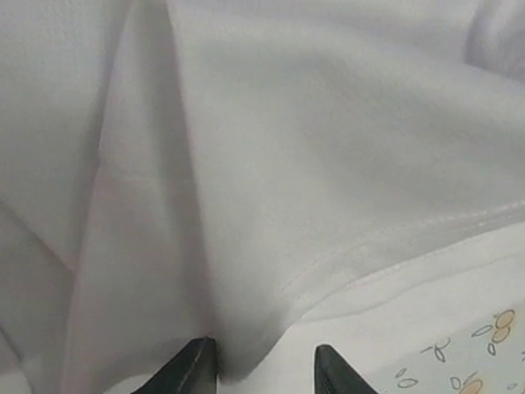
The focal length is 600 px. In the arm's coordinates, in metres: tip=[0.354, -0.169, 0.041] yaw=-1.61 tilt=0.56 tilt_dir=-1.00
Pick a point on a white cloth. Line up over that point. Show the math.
White cloth: pixel (228, 115)
Going straight down, the gripper lands at: (244, 334)
Error right in the picture ≈ -0.001 m
Error up in the picture ≈ 0.057 m
Picture right, in the arm's axes = (cos(yaw), sin(yaw)) = (cos(-1.61), sin(-1.61)) = (-0.039, -0.999)
Picture up, in the arm's axes = (-sin(yaw), cos(yaw)) = (0.999, -0.039)
Move = error right · picture right + error up · picture up = -0.001 · (-0.039, -0.999) + 0.057 · (0.999, -0.039) = (0.057, -0.001) m
Target = tip + move = (0.354, -0.169) + (0.057, -0.001) = (0.411, -0.170) m
Distance to move = √(0.057² + (-0.001)²) = 0.057 m
Lined up before moving (within 0.02 m)? 0.057 ≥ 0.02, so no
